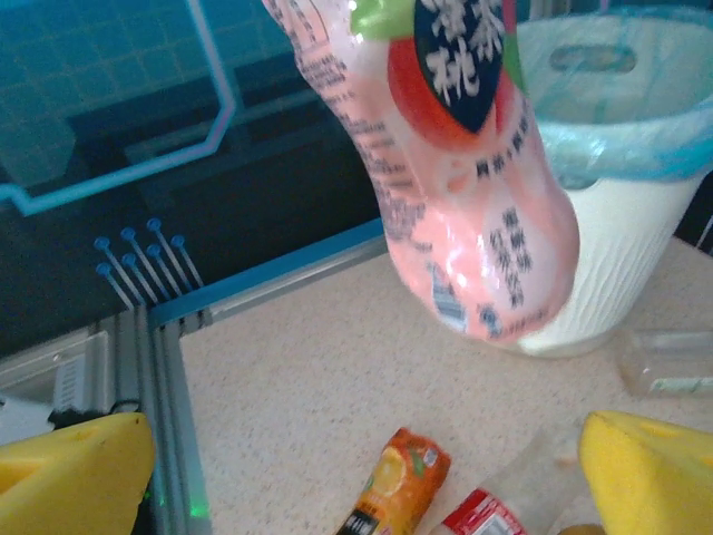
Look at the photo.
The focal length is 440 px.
For moving the pink bottle at <419, 77> to the pink-labelled bottle at <524, 498>, state the direction in the image: up or down. Answer: Down
Would the gripper be moving away from the pink-labelled bottle at <524, 498> if it shifted to the right? True or false? Answer: False
From the gripper, is the pink bottle at <419, 77> toward the right or left edge of the image? Answer: Right
If we drive the gripper forward 23 mm, do the fingertips stop short of the point where they'd be even with the pink bottle at <419, 77>? True or false? Answer: True
The pink-labelled bottle at <524, 498> is staying where it is; to get the pink bottle at <419, 77> there, must it go farther from the camera or closer to it? Answer: Farther
